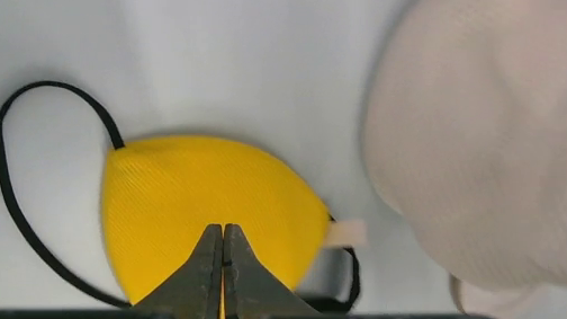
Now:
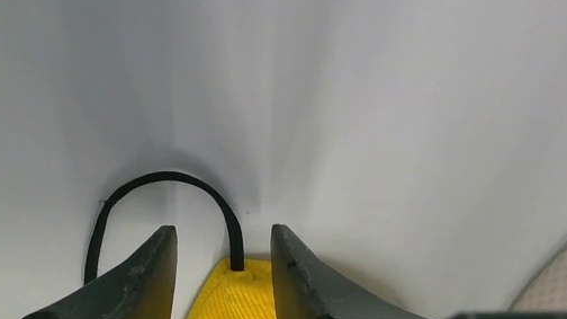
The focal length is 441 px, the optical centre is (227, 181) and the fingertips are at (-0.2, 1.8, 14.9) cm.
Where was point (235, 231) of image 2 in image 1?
[108, 120]
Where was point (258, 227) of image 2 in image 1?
[123, 114]
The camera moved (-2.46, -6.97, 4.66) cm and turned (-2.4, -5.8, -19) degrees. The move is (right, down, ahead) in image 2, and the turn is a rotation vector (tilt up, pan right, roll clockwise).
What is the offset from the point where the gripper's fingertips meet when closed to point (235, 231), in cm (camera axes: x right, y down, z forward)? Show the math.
In image 1: (108, 120)
Lens distortion: small
Without the rotation = (108, 120) rotated by (2.4, 5.8, 19) degrees = (182, 75)
Disparity in y = 75 - 231 = -156 px
Pixels from centre = 75 - 181 = -106 px
Depth = (focal length * move down - pixels from centre * move ahead) / disparity = (441 * (-6.97) - (-106) * 4.66) / (-156) = (-3073.77 - (-493.96)) / (-156) = -2579.81 / (-156) = 16.5 cm
Right of the camera = (x - centre x) * depth / focal length = (235 - 227) * 16.5 / 441 = 0.3 cm
Down from the camera = (y - centre y) * depth / focal length = (231 - 181) * 16.5 / 441 = 1.9 cm
From the fingertips = (right, down, depth) - fingertips = (0.3, 1.9, 16.5) - (-0.2, 1.8, 14.9) = (0.5, 0.1, 1.6) cm
Between the fingers? maybe
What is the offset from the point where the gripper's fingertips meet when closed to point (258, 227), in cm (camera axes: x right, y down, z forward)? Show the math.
In image 1: (123, 114)
Lens distortion: small
Without the rotation = (123, 114) rotated by (2.4, 5.8, 19) degrees = (198, 74)
Disparity in y = 74 - 227 = -153 px
Pixels from centre = 74 - 181 = -107 px
Depth = (focal length * move down - pixels from centre * move ahead) / disparity = (441 * (-6.97) - (-107) * 4.66) / (-153) = (-3073.77 - (-498.62)) / (-153) = -2575.15 / (-153) = 16.8 cm
Right of the camera = (x - centre x) * depth / focal length = (258 - 227) * 16.8 / 441 = 1.2 cm
Down from the camera = (y - centre y) * depth / focal length = (227 - 181) * 16.8 / 441 = 1.8 cm
From the fingertips = (right, down, depth) - fingertips = (1.2, 1.8, 16.8) - (-0.2, 1.8, 14.9) = (1.4, 0.0, 1.9) cm
Between the fingers? maybe
